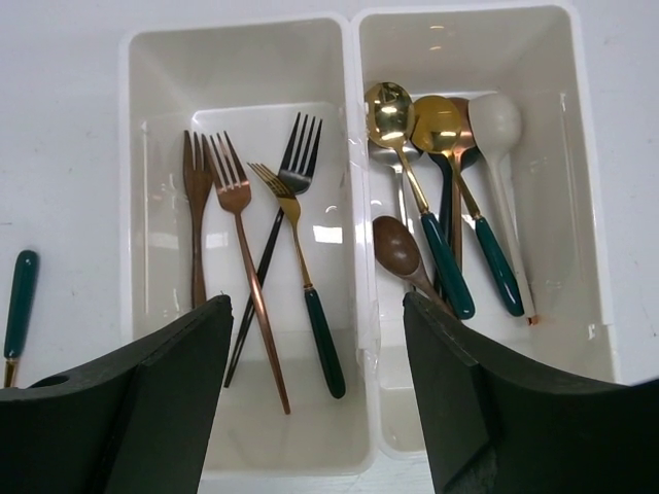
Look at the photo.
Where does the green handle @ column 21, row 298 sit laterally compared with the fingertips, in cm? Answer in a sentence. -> Taken left-right from the claw, the green handle @ column 21, row 298 is located 23.8 centimeters to the left.
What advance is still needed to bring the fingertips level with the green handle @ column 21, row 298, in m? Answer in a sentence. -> The axial distance from the jaws to the green handle @ column 21, row 298 is 0.093 meters.
